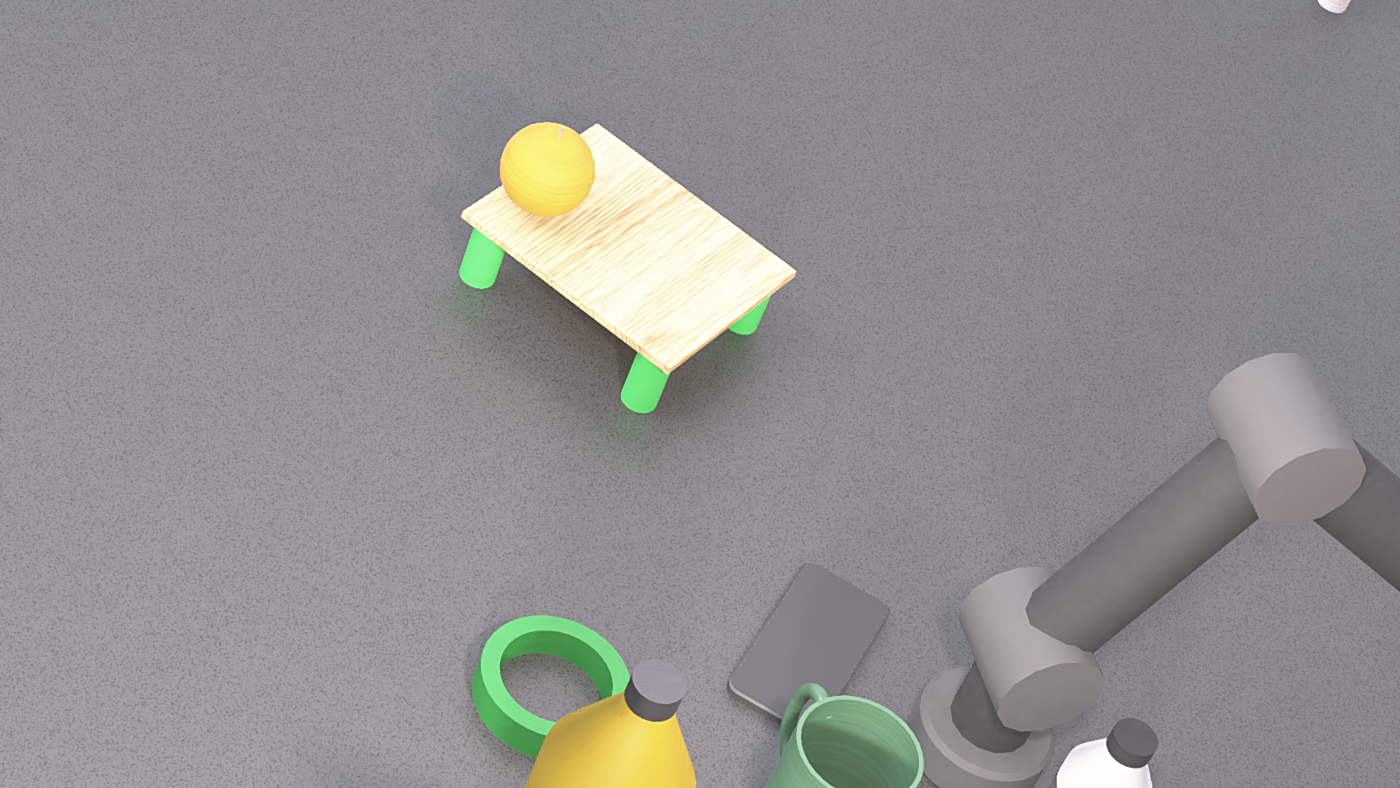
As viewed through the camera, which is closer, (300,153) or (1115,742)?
(1115,742)

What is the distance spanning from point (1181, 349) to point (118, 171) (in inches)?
33.04

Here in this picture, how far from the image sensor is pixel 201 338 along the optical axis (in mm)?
2184

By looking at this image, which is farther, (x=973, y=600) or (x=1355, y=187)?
(x=1355, y=187)

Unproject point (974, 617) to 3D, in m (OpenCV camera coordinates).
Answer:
(0.179, 0.146, 2.052)

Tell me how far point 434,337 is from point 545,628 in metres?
0.286

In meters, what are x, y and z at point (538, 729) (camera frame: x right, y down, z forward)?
(-0.103, 0.213, 2.001)

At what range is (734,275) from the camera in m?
2.302

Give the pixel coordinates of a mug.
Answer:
[844,745]

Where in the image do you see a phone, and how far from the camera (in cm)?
(808, 642), 214.4 cm

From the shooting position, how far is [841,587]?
218.9 cm

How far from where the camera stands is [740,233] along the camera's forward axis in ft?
7.664

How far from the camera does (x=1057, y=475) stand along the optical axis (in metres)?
2.347

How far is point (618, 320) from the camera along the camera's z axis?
87.86 inches

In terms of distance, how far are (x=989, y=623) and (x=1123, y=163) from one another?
710mm

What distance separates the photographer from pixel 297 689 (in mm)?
1997

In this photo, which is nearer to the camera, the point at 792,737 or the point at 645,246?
the point at 792,737

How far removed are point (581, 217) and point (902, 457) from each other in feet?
0.963

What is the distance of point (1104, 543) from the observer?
2.000 m
